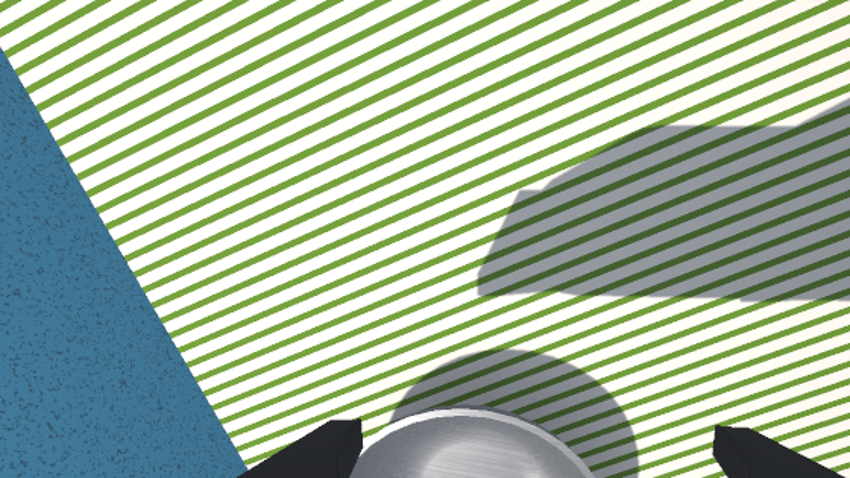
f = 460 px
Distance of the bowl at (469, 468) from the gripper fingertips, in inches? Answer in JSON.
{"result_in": 4.0}

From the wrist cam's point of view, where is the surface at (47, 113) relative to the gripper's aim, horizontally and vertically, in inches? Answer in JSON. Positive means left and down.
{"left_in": 8.2, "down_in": -3.8}

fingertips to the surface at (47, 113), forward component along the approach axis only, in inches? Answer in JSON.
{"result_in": 3.2}

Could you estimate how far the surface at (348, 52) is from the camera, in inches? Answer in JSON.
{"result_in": 7.5}

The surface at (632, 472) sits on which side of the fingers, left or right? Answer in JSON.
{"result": "right"}

